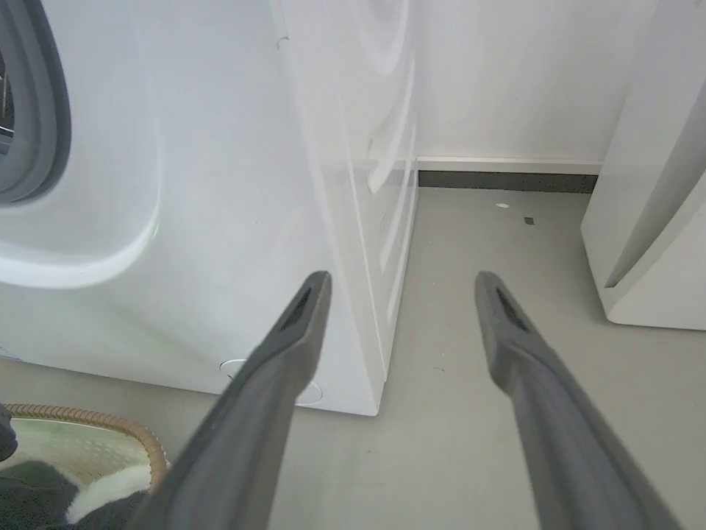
As for the point at (x=594, y=372) and the point at (x=565, y=414), the farther away is the point at (x=594, y=372).
Of the point at (x=340, y=270) and the point at (x=689, y=431), the more remote from the camera is the point at (x=689, y=431).
The point at (x=151, y=157) is at a depth of 235 mm.
Relative to the camera, the point at (x=190, y=409) sits at a depth of 499 mm.
The depth of the point at (x=305, y=267) is 252 mm.
The point at (x=190, y=409) and the point at (x=689, y=431) sit about 624 mm from each other.
